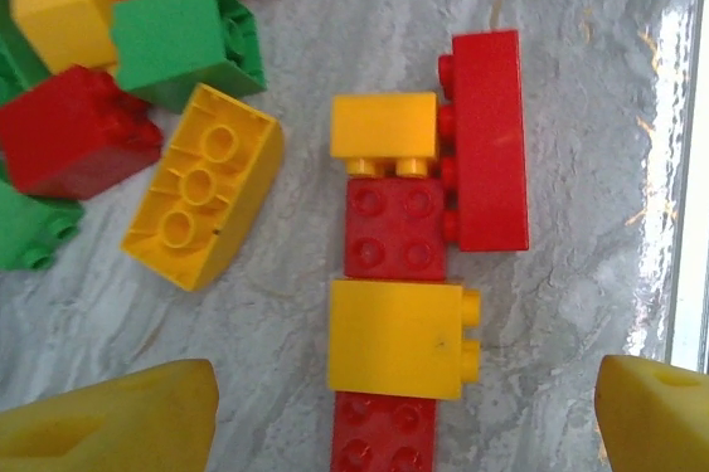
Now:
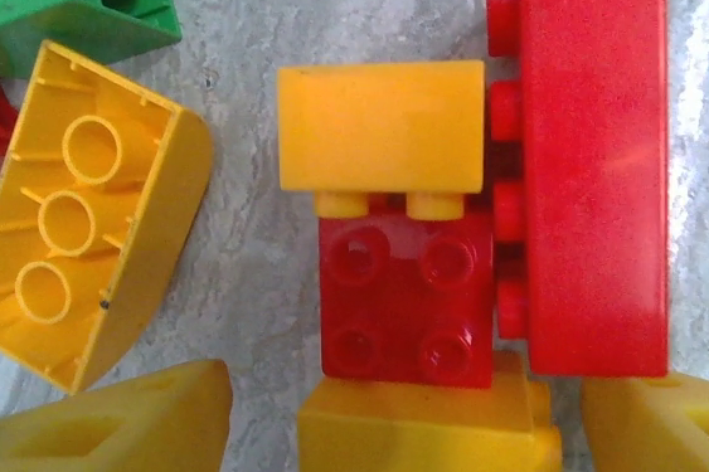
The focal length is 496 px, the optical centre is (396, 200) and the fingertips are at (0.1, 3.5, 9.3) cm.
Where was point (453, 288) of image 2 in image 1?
[421, 215]
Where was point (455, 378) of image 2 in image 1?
[421, 271]
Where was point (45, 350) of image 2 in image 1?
[174, 265]
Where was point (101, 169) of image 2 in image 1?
[223, 154]
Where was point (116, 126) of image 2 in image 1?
[235, 130]
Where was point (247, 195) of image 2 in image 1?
[299, 182]
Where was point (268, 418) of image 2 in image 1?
[301, 330]
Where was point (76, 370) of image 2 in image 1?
[192, 277]
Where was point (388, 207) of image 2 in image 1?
[386, 173]
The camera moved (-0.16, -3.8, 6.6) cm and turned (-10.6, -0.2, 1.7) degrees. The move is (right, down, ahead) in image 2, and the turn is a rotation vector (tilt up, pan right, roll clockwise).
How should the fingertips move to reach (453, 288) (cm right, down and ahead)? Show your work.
Same point in image 1: (421, 215)
Lens distortion: small
Without the rotation = (421, 215) rotated by (10.6, 0.2, -1.7) degrees = (422, 122)
Disparity in y = 122 − 288 = -166 px
Pixels from centre = 122 − 200 = -78 px
Depth = (focal length × move down − pixels from centre × move ahead) ÷ disparity = (496 × (-3.8) − (-78) × 6.6) ÷ (-166) = (-1884.8 − (-514.8)) ÷ (-166) = -1370 ÷ (-166) = 8.3 cm
Right of the camera = (x − centre x) × depth ÷ focal length = (453 − 396) × 8.3 ÷ 496 = 1.0 cm
Down from the camera = (y − centre y) × depth ÷ focal length = (288 − 200) × 8.3 ÷ 496 = 1.5 cm
Offset = (right, down, depth) − fingertips = (1.0, 1.5, 8.3) − (0.1, 3.5, 9.3) = (0.9, -2.0, -1.0) cm
Would closing now pinch that exact spot? no
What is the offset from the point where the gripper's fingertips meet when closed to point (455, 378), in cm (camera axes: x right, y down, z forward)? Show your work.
Same point in image 1: (421, 271)
Lens distortion: small
Without the rotation = (421, 271) rotated by (10.6, 0.2, -1.7) degrees = (423, 178)
Disparity in y = 178 − 378 = -200 px
Pixels from centre = 178 − 200 = -22 px
Depth = (focal length × move down − pixels from centre × move ahead) ÷ disparity = (496 × (-3.8) − (-22) × 6.6) ÷ (-200) = (-1884.8 − (-145.2)) ÷ (-200) = -1739.6 ÷ (-200) = 8.7 cm
Right of the camera = (x − centre x) × depth ÷ focal length = (455 − 396) × 8.7 ÷ 496 = 1.0 cm
Down from the camera = (y − centre y) × depth ÷ focal length = (378 − 200) × 8.7 ÷ 496 = 3.1 cm
Offset = (right, down, depth) − fingertips = (1.0, 3.1, 8.7) − (0.1, 3.5, 9.3) = (0.9, -0.4, -0.6) cm
Would closing now pinch that exact spot? yes
